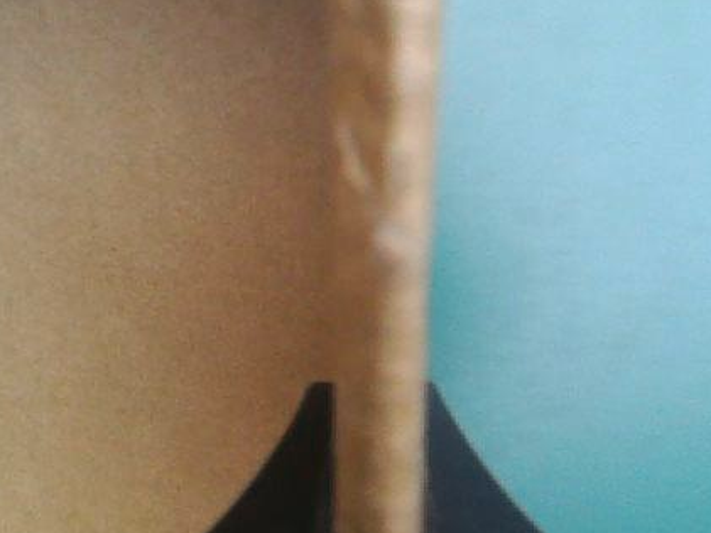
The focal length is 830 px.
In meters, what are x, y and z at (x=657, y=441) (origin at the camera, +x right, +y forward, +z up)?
(0.077, 0.216, -0.044)

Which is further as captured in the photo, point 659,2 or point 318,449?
point 659,2

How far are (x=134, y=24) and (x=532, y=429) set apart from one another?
0.454 feet

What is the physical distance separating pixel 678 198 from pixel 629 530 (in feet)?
0.30

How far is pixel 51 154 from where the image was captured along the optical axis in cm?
14.8

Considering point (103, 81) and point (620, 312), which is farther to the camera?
point (620, 312)

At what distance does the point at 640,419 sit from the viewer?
214mm

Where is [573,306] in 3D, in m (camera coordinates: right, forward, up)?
(0.053, 0.202, -0.010)

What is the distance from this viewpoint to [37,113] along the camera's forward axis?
146 mm

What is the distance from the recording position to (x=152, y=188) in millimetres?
149

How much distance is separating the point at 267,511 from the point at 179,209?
7.7 cm

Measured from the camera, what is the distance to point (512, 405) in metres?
0.21

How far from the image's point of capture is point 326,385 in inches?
4.63

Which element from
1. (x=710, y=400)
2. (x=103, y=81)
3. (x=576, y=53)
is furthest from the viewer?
(x=710, y=400)

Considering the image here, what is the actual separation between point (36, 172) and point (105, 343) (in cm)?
3.4

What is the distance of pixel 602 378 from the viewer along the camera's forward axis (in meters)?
0.21

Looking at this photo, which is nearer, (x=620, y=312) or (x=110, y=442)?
(x=110, y=442)

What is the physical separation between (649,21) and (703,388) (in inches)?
3.71

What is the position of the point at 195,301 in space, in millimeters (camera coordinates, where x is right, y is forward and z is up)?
(-30, 155, -6)

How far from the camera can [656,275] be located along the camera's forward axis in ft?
0.65

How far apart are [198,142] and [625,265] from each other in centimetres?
10.7

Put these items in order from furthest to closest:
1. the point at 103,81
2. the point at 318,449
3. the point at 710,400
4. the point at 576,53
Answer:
the point at 710,400 > the point at 576,53 > the point at 103,81 > the point at 318,449

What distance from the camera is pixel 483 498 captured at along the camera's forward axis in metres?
0.09
